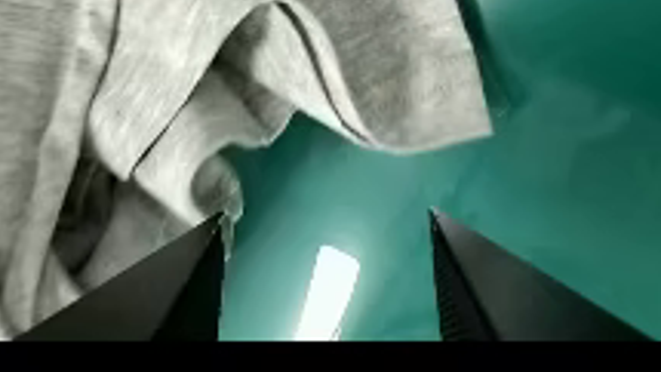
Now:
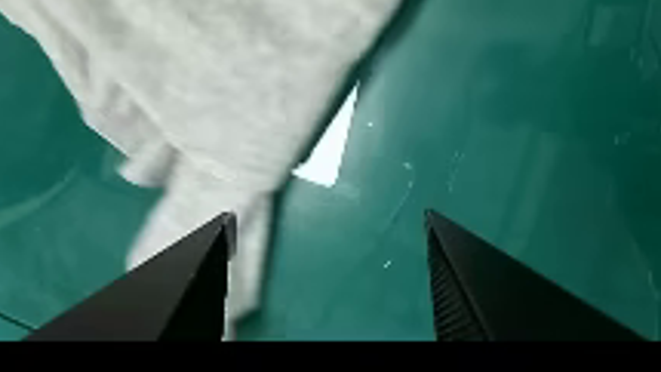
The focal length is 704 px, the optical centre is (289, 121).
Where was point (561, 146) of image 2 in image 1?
out of view
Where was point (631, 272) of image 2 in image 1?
out of view
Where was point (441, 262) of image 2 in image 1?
on the gripper
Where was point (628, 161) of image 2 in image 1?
out of view
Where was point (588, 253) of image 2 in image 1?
out of view
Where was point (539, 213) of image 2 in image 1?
out of view
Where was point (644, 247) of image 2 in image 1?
out of view
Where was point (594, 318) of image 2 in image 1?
on the gripper
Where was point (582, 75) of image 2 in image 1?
out of view
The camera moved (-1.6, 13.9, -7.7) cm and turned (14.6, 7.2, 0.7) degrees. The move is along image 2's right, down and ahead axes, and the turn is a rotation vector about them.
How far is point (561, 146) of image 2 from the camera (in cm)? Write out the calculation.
In image 1: out of view, so can't triangulate
Depth ≈ 26.2 cm
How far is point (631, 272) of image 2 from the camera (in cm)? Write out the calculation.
In image 1: out of view, so can't triangulate
Depth ≈ 26.2 cm
